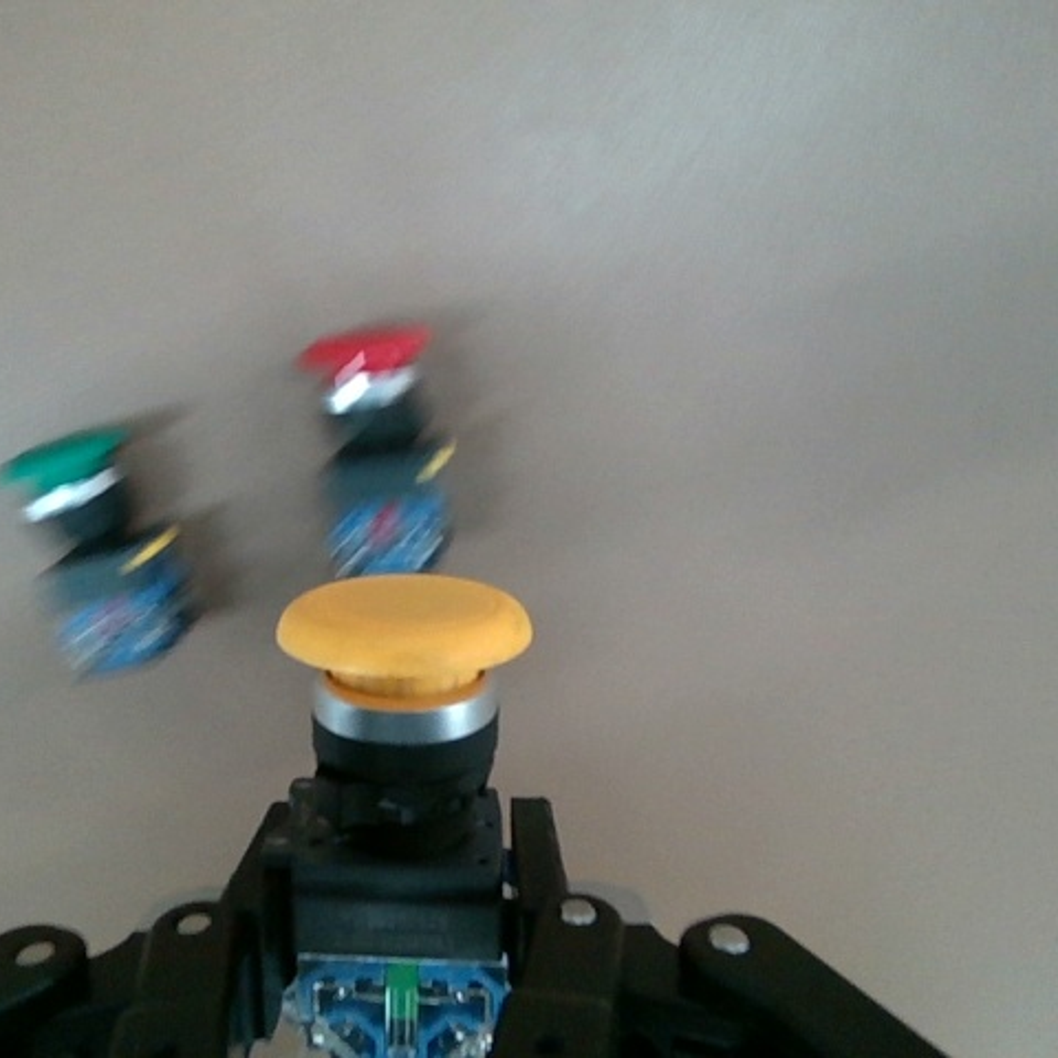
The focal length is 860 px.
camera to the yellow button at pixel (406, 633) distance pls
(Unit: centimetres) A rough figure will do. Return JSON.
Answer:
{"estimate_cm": 13}
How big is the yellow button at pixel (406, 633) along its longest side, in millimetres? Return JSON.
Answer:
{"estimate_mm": 40}
